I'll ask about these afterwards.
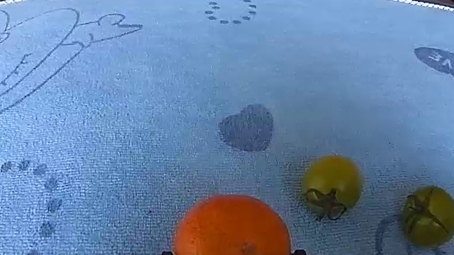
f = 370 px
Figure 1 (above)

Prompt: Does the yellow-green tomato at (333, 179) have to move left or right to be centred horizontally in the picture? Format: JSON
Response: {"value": "left"}

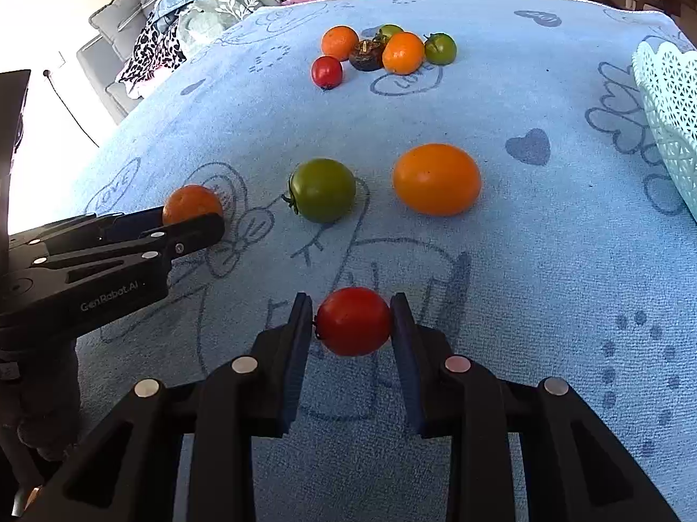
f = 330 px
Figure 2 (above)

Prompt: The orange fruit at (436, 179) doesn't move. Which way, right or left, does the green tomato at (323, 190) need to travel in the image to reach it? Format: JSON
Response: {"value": "right"}

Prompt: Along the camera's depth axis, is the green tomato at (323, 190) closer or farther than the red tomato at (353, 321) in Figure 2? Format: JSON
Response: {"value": "farther"}

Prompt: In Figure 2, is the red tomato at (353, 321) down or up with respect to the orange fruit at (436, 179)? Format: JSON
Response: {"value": "down"}

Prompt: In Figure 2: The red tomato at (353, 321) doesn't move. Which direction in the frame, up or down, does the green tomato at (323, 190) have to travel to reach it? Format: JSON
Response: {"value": "down"}

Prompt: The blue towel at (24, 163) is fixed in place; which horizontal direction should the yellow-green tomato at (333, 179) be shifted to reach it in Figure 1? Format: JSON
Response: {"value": "left"}

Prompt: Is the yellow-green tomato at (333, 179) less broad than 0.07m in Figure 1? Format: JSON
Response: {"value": true}

